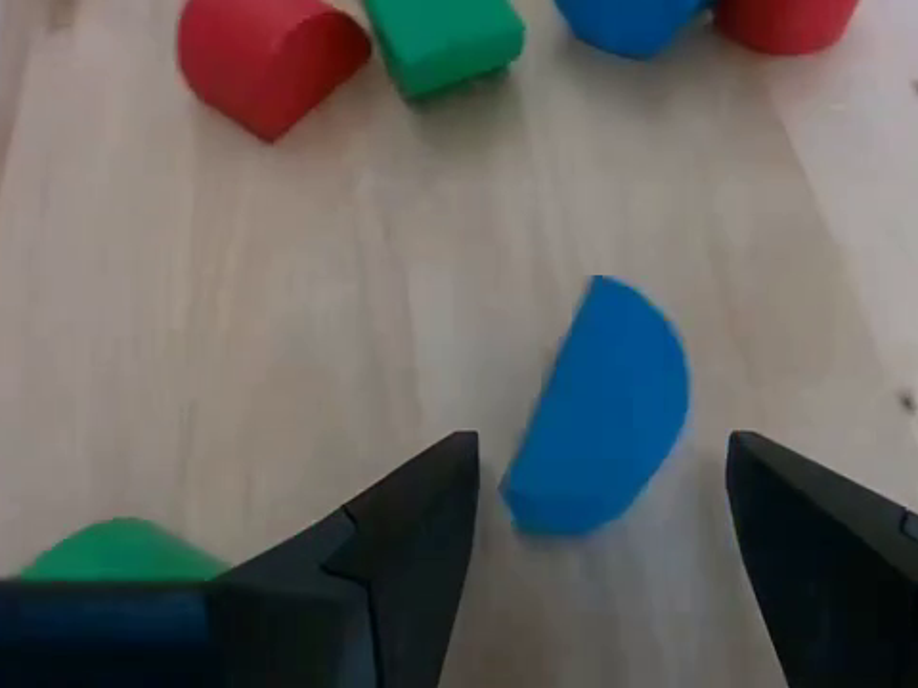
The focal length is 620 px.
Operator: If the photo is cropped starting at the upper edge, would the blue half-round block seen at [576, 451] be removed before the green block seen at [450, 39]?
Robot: no
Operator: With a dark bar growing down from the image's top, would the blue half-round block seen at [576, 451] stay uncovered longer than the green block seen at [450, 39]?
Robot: yes
